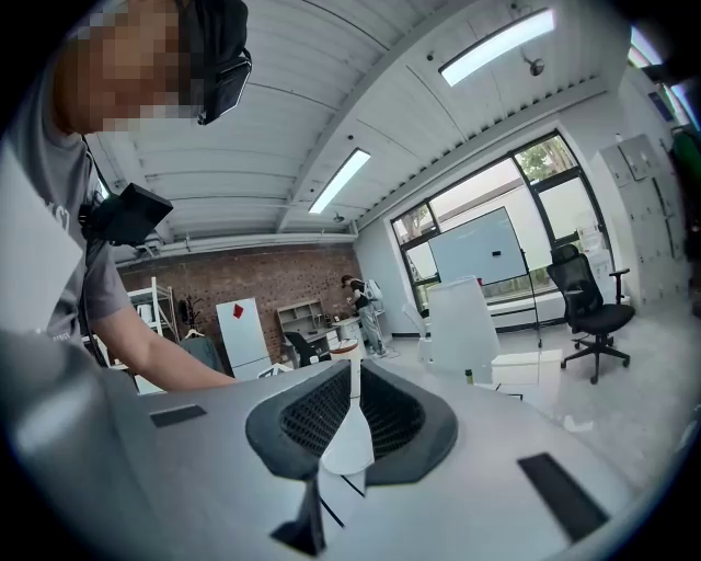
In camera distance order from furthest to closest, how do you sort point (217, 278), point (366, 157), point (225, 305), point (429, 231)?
point (429, 231)
point (217, 278)
point (225, 305)
point (366, 157)

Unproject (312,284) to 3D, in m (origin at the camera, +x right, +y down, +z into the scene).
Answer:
(-0.821, 0.084, 3.392)

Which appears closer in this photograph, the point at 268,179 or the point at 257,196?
the point at 268,179

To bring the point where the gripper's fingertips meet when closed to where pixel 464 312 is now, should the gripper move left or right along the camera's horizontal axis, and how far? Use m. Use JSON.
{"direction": "right", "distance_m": 0.233}

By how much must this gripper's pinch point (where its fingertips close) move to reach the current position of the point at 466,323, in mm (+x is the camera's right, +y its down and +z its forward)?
(236, 34, 183)

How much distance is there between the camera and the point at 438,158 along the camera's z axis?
2152 mm

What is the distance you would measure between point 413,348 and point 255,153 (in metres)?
3.584

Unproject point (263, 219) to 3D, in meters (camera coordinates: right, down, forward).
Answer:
(-1.598, -1.096, 2.680)

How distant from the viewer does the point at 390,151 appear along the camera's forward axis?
1905 mm

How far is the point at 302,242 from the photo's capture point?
3.267 meters

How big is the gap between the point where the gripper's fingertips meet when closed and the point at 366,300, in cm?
286.2

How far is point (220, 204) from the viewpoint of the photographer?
1799mm

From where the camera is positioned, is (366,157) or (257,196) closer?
(366,157)

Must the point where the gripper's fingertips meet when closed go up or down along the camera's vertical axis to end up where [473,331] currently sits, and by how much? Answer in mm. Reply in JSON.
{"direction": "down", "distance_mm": 49}

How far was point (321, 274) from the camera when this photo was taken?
356.9 cm

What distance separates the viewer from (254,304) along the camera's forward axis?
2088 millimetres

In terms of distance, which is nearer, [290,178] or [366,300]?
[290,178]

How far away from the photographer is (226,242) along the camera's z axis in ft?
7.230

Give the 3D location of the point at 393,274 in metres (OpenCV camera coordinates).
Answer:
(0.890, -0.125, 3.463)

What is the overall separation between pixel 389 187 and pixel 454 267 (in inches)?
72.61

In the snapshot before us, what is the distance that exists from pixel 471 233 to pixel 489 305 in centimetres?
131.4

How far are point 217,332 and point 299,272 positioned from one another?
1.849 meters

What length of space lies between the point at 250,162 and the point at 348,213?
7.406ft

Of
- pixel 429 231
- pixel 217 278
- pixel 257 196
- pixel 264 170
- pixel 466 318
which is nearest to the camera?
pixel 466 318

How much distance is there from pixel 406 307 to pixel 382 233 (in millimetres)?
2313

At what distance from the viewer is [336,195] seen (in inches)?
104.94

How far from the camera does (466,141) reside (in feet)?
5.835
